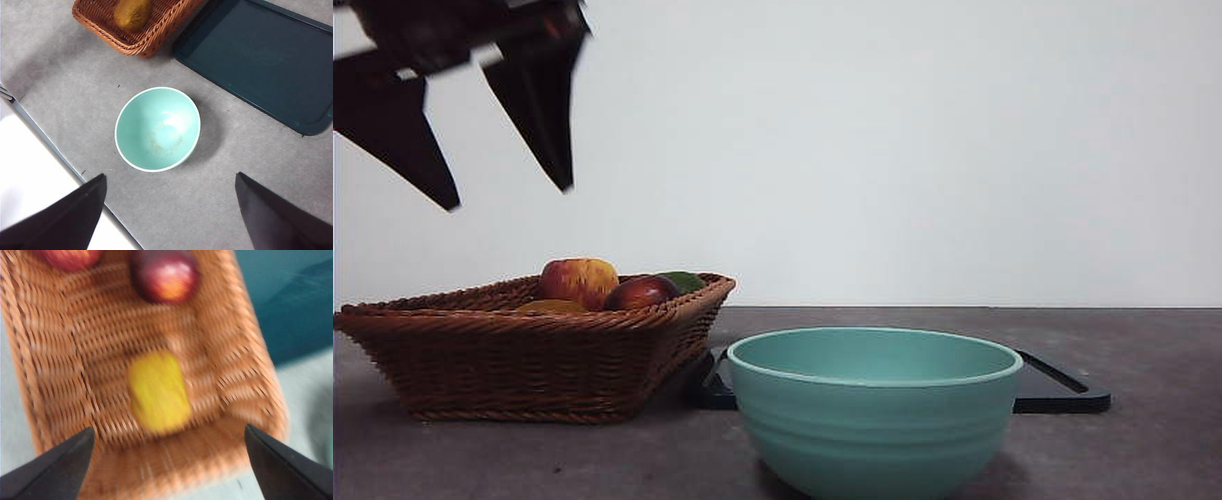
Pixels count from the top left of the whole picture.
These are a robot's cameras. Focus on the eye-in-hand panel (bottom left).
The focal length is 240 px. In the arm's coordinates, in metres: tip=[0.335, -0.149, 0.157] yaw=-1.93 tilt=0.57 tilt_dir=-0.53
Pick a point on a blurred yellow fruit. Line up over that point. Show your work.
Blurred yellow fruit: pixel (158, 392)
Spot straight below the gripper: (162, 429)
Gap right in the image ~ -0.004 m
Gap up in the image ~ 0.030 m
Image right, in the arm's axes = (cos(yaw), sin(yaw)) = (cos(-1.93), sin(-1.93)) = (-0.352, -0.936)
Image up, in the arm's axes = (-sin(yaw), cos(yaw)) = (0.936, -0.352)
Move = gap right * image right + gap up * image up = -0.004 * (-0.352, -0.936) + 0.030 * (0.936, -0.352) = (0.029, -0.007) m
Goal = tip + move = (0.335, -0.149) + (0.029, -0.007) = (0.364, -0.156) m
Distance to move = sqrt(0.029**2 + (-0.007)**2) = 0.030 m
Lined up to begin with (within 0.02 m)? 0.030 >= 0.02, so no
